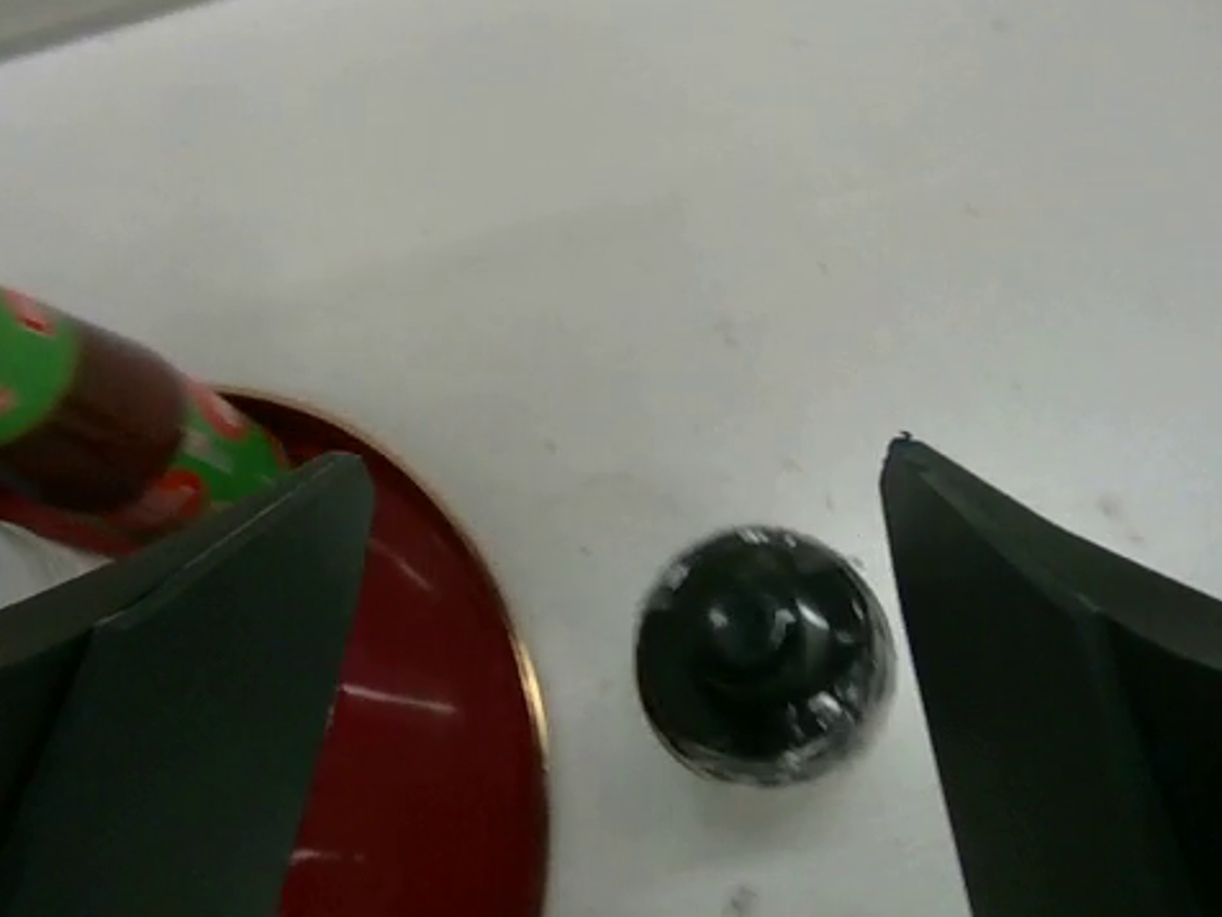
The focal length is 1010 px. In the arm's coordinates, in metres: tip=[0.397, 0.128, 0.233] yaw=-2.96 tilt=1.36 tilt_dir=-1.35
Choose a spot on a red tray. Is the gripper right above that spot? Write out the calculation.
Red tray: at (422, 846)
Going straight down, the gripper lands at: (704, 604)
Error right in the image ≈ -0.108 m
Error up in the image ≈ -0.045 m
Image right, in the arm's axes = (cos(yaw), sin(yaw)) = (cos(-2.96), sin(-2.96)) = (-0.984, -0.181)
Image up, in the arm's axes = (-sin(yaw), cos(yaw)) = (0.181, -0.984)
Move = error right * image right + error up * image up = -0.108 * (-0.984, -0.181) + (-0.045) * (0.181, -0.984) = (0.098, 0.064) m
New position = tip + move = (0.397, 0.128) + (0.098, 0.064) = (0.495, 0.192) m
Distance to move = sqrt(0.098^2 + 0.064^2) = 0.117 m
Lined up (within 0.02 m)? 0.117 >= 0.02, so no
